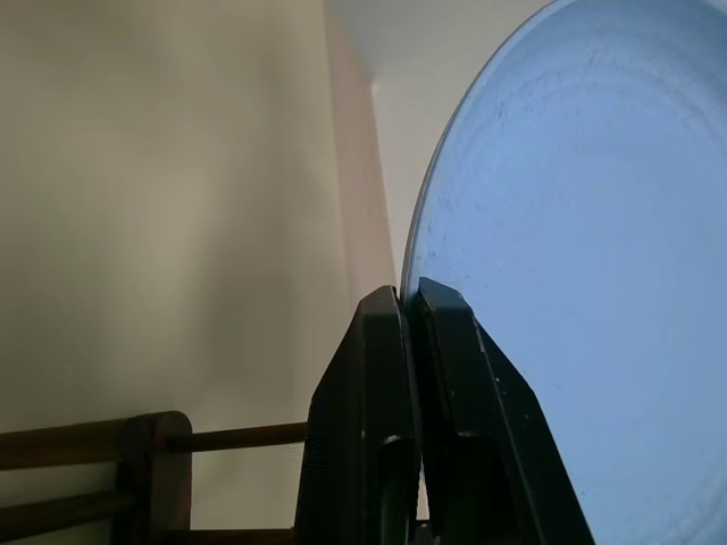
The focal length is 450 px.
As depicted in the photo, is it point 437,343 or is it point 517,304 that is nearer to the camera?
point 437,343

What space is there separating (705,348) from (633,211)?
5.5cm

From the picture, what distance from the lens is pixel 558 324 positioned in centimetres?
12.7

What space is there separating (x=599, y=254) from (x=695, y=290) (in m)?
0.047

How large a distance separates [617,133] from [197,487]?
0.772ft

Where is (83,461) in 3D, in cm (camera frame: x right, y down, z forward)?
(-10.7, 7.3, 17.3)

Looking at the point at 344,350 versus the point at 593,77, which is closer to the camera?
the point at 344,350

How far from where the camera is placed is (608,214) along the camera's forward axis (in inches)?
5.43

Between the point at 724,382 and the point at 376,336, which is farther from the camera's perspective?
the point at 724,382

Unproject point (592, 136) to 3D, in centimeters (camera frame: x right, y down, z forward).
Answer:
(7.2, -4.2, 13.5)

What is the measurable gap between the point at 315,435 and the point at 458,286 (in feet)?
0.202

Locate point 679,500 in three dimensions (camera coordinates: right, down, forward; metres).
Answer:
(0.102, 0.072, 0.140)

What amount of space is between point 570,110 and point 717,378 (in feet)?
0.342

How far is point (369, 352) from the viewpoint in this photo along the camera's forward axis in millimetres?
70

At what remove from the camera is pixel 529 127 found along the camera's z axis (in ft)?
0.407

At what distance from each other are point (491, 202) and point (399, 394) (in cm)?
7.2

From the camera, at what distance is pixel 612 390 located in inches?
5.28

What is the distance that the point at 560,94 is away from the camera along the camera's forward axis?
0.128m

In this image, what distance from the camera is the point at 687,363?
147 mm

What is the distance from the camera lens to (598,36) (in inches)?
5.06

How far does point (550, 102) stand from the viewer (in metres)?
0.126
